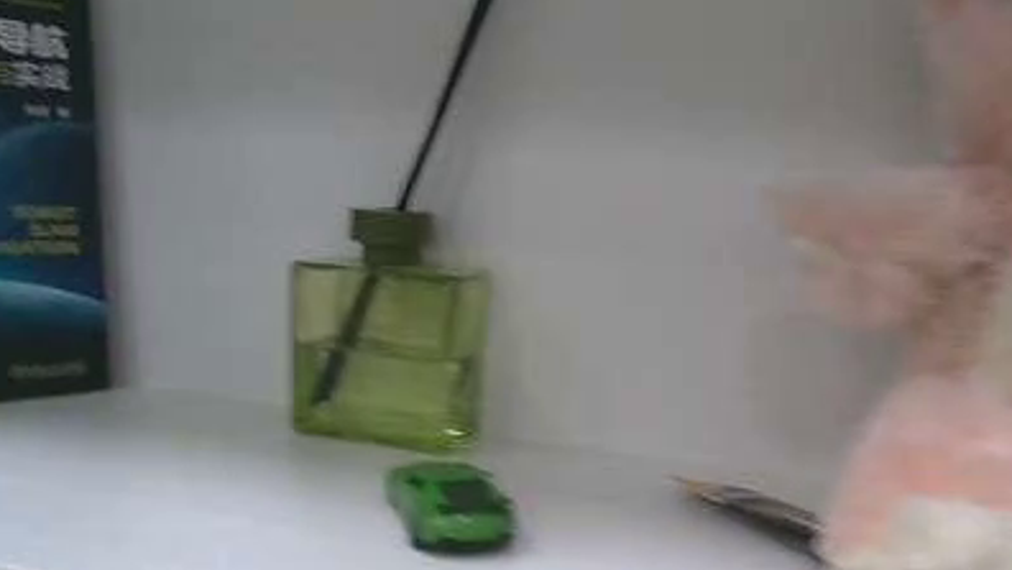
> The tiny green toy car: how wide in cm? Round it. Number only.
5
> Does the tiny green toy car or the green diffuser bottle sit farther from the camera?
green diffuser bottle
